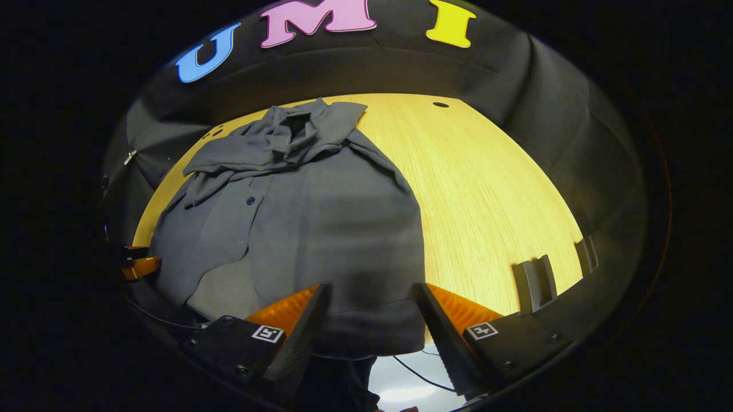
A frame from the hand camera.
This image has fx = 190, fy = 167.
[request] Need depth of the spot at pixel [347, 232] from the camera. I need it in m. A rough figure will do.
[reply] The spot at pixel [347, 232] sits about 0.19 meters away.
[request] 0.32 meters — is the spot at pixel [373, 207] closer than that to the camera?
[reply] yep
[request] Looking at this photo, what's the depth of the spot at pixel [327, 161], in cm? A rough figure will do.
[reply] Estimated at 27 centimeters.
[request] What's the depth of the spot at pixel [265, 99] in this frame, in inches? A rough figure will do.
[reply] Roughly 20 inches.
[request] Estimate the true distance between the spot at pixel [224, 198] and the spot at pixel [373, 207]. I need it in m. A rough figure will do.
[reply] About 0.24 meters apart.
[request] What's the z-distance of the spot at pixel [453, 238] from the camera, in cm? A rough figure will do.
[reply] That's 18 centimeters.
